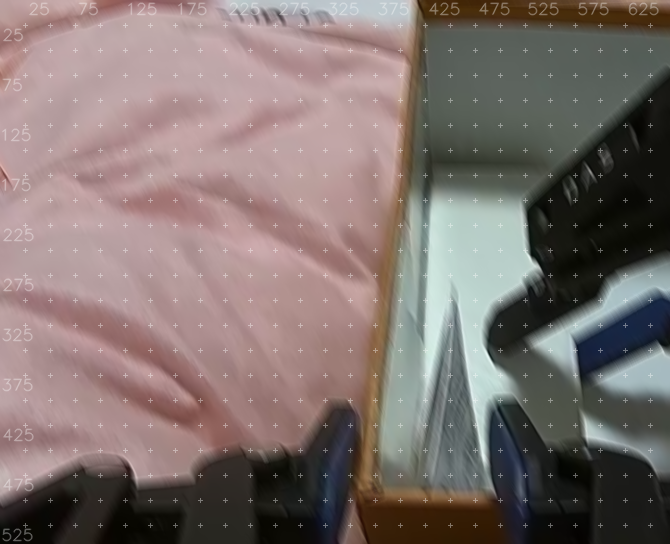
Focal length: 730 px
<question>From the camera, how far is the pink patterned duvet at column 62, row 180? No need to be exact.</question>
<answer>approximately 30 cm</answer>
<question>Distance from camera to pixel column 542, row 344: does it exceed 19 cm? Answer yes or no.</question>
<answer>yes</answer>
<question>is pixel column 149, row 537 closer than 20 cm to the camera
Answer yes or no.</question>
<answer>yes</answer>
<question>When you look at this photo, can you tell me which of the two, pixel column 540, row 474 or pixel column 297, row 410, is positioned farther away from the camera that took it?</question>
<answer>pixel column 297, row 410</answer>
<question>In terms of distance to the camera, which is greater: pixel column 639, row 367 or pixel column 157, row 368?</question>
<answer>pixel column 639, row 367</answer>
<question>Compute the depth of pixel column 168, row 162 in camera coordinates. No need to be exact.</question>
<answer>approximately 30 cm</answer>
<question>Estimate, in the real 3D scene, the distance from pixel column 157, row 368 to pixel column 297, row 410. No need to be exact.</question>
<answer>approximately 5 cm</answer>
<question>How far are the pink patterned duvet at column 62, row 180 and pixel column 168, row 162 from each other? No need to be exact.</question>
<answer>approximately 5 cm</answer>
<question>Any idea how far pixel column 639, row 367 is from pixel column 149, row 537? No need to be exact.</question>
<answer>approximately 22 cm</answer>
